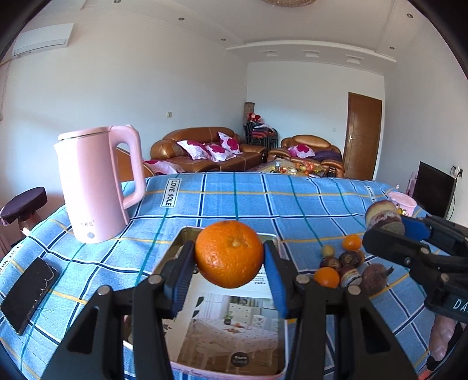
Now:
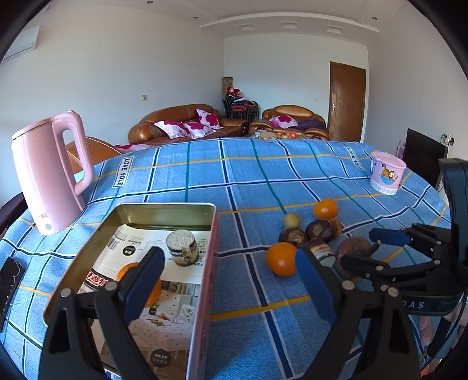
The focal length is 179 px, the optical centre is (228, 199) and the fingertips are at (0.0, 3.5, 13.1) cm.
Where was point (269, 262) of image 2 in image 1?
[317, 282]
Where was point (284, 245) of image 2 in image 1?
[328, 270]
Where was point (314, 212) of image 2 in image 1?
[343, 244]
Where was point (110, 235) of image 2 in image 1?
[174, 254]
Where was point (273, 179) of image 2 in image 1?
[309, 215]
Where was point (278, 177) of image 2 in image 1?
[312, 213]
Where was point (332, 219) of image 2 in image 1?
[357, 250]
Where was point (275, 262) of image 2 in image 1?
[322, 282]
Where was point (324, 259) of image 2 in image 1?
[355, 279]
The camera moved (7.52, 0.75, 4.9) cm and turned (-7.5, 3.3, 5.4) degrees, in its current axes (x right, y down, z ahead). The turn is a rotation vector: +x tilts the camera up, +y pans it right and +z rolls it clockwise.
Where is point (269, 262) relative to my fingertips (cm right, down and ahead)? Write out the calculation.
Same point in image 1: (317, 282)
Lens distortion: too large to triangulate
Depth by eye ≈ 17.4 cm
Right of the camera ≈ 4.2 cm
Down from the camera ≈ 6.5 cm
Offset = (right, down, depth) - fingertips = (4.2, 6.5, 17.4) - (0.0, 3.5, 13.1) = (4.2, 3.0, 4.3) cm
Between the fingers? no
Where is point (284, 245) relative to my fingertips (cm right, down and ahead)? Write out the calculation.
Same point in image 1: (328, 270)
Lens distortion: too large to triangulate
Depth by eye ≈ 17.7 cm
Right of the camera ≈ 5.9 cm
Down from the camera ≈ 4.8 cm
Offset = (right, down, depth) - fingertips = (5.9, 4.8, 17.7) - (0.0, 3.5, 13.1) = (5.9, 1.3, 4.6) cm
Between the fingers? no
